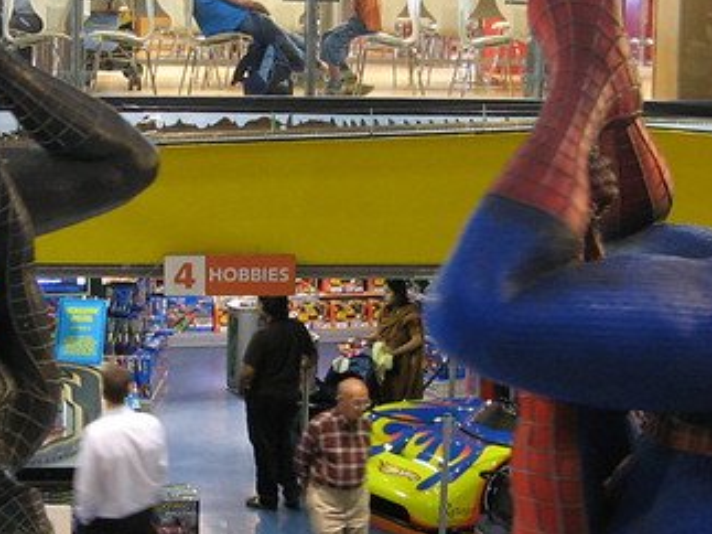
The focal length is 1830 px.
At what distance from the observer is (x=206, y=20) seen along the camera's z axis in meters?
9.59

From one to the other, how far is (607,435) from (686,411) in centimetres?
31

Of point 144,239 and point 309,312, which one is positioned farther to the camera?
point 309,312

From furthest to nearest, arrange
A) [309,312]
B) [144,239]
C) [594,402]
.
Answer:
[309,312], [144,239], [594,402]

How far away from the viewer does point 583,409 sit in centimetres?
279

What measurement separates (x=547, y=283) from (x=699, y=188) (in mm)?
7387

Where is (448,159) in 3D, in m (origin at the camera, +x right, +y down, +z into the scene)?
(0.47, -0.55, 9.65)

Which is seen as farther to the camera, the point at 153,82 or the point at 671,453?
the point at 153,82

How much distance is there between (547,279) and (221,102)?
719 centimetres

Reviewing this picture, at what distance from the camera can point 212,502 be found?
513 inches

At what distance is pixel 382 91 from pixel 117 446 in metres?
2.43

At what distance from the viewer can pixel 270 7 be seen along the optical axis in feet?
33.0

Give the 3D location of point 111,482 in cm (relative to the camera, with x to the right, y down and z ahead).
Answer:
(-123, 108, 914)

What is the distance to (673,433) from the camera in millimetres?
2780

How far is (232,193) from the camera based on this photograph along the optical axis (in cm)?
961

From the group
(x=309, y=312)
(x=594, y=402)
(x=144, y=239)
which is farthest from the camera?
(x=309, y=312)

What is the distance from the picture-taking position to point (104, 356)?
14.5 metres

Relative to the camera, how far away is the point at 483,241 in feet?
8.54

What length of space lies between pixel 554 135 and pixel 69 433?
9.50 metres

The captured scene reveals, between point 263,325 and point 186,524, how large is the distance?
5.85ft

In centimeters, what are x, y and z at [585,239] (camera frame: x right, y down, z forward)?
(34, -4, 280)

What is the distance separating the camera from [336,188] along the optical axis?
968cm
